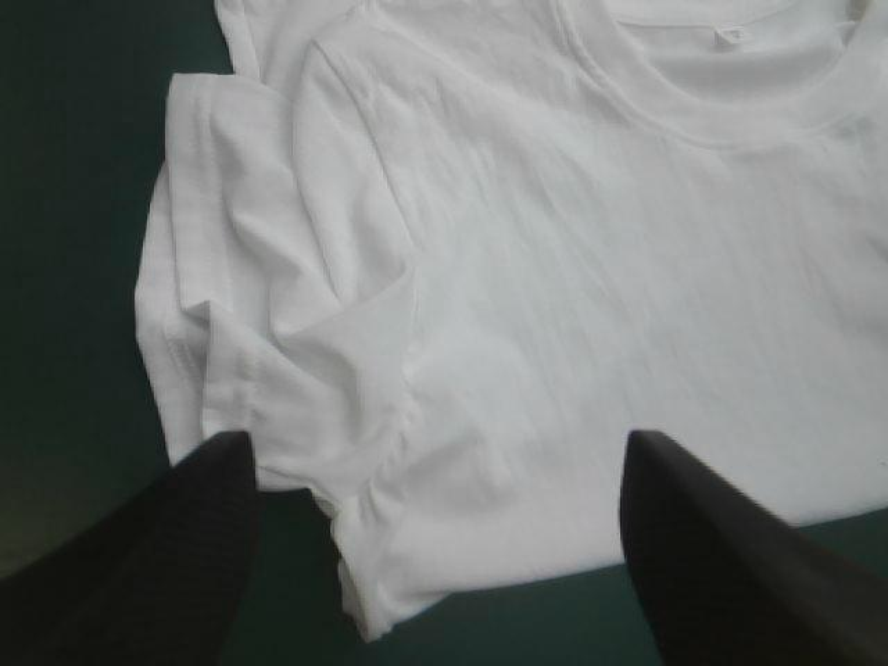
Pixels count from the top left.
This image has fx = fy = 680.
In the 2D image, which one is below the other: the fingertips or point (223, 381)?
the fingertips
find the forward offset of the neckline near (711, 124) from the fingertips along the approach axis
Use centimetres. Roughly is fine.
23 cm
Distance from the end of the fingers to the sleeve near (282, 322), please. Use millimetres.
161 mm
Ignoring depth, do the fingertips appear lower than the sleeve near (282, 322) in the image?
yep
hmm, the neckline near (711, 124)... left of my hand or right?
right
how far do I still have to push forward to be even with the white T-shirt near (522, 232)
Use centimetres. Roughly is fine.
19 cm
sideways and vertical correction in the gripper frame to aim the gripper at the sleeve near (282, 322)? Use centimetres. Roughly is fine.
left by 6 cm and down by 3 cm
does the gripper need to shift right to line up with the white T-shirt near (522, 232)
yep
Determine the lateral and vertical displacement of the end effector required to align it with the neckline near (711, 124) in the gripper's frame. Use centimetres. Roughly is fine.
right by 13 cm and up by 3 cm
